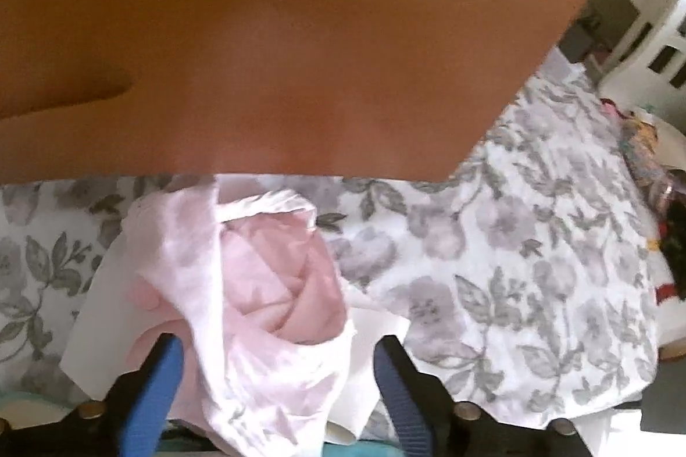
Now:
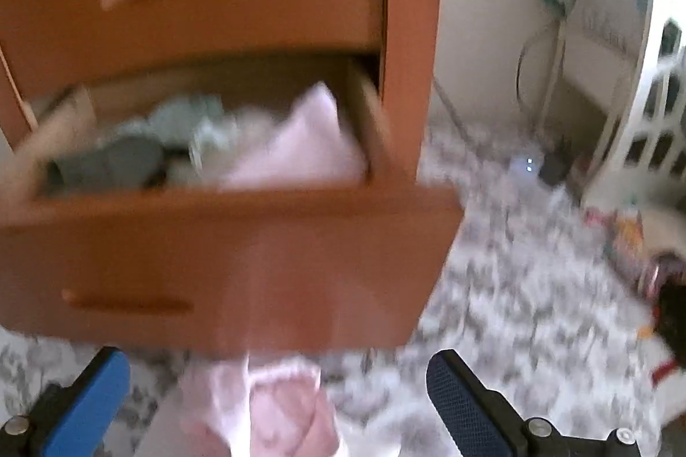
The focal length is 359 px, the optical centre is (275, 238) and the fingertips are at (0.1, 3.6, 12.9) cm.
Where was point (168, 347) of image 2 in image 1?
[108, 177]
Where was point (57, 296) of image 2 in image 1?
out of view
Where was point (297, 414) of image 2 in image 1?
[285, 267]
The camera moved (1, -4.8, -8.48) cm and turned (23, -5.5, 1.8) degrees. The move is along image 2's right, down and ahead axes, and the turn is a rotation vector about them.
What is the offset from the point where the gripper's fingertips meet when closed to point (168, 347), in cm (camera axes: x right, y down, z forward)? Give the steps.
Same point in image 1: (108, 177)
Lens distortion: too large to triangulate
Depth by eye ≈ 26.5 cm
Right of the camera ≈ -8.5 cm
Down from the camera ≈ 8.6 cm
Offset = (right, down, depth) - fingertips = (-8.5, 8.6, 26.5) - (0.1, 3.6, 12.9) = (-8.6, 5.0, 13.6) cm
Between the fingers? no
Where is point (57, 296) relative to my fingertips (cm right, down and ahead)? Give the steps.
Same point in image 1: out of view, so can't triangulate
Depth by eye ≈ 22.0 cm
Right of the camera ≈ -15.6 cm
Down from the camera ≈ 4.1 cm
Offset = (right, down, depth) - fingertips = (-15.6, 4.1, 22.0) - (0.1, 3.6, 12.9) = (-15.7, 0.5, 9.1) cm
Between the fingers? no
